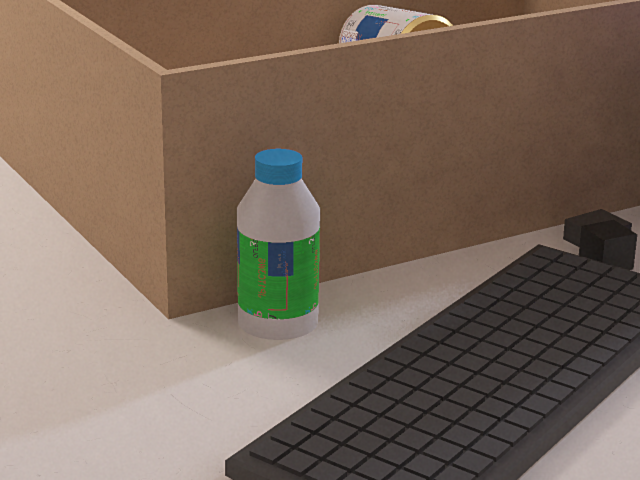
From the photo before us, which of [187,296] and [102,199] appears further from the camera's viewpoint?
[102,199]

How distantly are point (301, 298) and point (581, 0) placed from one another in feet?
2.105

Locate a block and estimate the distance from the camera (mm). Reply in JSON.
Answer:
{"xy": [609, 243], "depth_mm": 1031}

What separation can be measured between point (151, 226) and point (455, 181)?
9.07 inches

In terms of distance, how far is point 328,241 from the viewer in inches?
39.91

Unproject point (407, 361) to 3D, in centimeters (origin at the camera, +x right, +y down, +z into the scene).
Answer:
(5.3, 7.4, 88.7)

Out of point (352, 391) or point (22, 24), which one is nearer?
point (352, 391)

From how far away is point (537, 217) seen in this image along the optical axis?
110.7 centimetres

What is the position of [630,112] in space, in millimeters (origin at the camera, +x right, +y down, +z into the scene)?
(238, -98, 1116)

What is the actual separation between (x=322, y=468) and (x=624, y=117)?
1.517 feet

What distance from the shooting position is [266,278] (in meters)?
0.928

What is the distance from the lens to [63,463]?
810 mm

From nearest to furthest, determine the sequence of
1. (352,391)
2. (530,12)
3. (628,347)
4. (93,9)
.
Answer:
(352,391)
(628,347)
(93,9)
(530,12)

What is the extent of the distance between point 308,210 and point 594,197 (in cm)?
30.4

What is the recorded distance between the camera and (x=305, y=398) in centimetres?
87.8

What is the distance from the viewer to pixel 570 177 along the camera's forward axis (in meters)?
1.110

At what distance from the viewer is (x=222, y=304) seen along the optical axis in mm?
987

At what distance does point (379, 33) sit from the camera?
4.411 ft
